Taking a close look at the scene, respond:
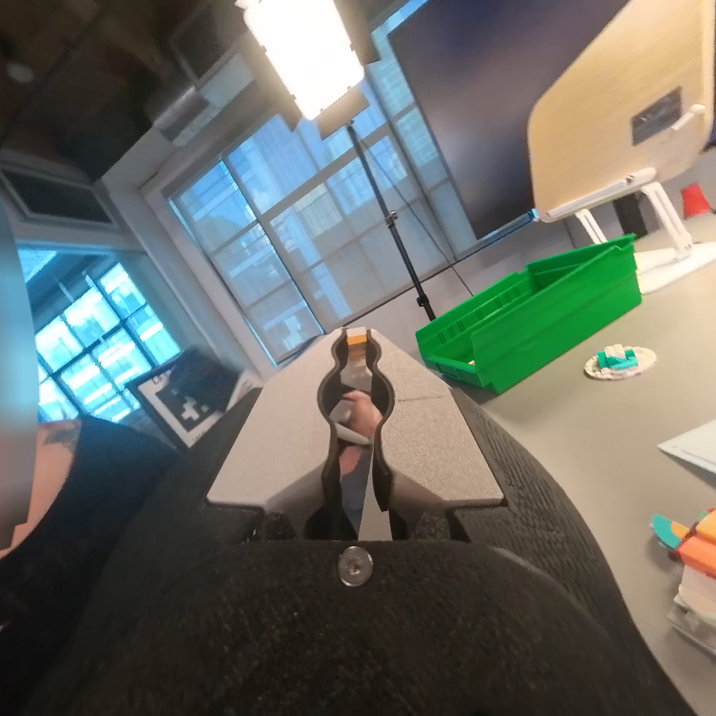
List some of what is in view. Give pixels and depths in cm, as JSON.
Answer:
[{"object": "grey table", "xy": [542, 445], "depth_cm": 30.1}, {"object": "green bin", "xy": [534, 310], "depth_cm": 40.5}, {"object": "paper sheet", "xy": [693, 445], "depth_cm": 22.2}, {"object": "colourful Lego build", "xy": [693, 542], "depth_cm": 15.2}]

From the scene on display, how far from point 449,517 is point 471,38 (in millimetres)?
1854

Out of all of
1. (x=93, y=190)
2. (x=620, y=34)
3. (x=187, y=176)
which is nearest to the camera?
(x=620, y=34)

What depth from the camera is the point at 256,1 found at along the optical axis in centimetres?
75.1

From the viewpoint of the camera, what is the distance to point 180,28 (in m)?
1.89

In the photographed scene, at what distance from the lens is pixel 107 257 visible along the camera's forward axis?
3.29m

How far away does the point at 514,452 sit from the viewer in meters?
0.07

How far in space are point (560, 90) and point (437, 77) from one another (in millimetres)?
1048

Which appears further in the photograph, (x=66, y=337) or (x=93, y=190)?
(x=66, y=337)

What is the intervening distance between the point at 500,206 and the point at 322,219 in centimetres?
197.1

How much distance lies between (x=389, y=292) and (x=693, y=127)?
2721 millimetres

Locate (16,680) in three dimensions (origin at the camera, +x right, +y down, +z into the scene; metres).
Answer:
(-0.192, 0.181, 0.169)

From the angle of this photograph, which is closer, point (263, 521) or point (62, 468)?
point (263, 521)

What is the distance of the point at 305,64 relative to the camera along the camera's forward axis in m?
0.85

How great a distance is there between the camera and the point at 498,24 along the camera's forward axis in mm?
1216

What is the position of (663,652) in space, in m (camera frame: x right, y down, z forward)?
(0.148, 0.142, 0.145)

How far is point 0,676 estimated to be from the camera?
6.52 inches

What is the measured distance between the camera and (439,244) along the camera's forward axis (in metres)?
2.87
